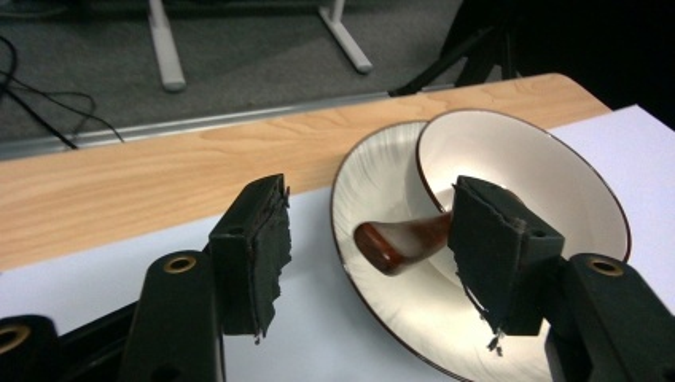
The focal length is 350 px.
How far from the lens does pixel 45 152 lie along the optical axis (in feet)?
3.078

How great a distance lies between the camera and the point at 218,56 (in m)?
1.322

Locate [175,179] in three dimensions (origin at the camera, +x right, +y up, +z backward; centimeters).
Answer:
(-11.5, 0.8, -24.6)

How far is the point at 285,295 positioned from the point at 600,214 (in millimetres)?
176

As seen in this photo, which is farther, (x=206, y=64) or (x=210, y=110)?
(x=206, y=64)

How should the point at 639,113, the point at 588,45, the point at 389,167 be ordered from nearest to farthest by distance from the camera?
the point at 389,167 < the point at 639,113 < the point at 588,45

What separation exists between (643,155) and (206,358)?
452 mm

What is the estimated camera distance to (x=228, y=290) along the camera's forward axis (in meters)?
0.074

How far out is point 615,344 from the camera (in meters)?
0.051

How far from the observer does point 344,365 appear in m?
0.175

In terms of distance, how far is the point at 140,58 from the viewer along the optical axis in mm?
1233

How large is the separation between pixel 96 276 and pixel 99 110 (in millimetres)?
1105

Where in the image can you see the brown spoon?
(403,242)

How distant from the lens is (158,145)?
262mm

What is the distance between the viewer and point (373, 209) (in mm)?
223

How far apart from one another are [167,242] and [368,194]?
4.88 inches

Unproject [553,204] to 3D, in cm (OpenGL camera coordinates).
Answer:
(13.0, -0.8, -20.5)

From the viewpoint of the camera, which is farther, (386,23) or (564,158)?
(386,23)
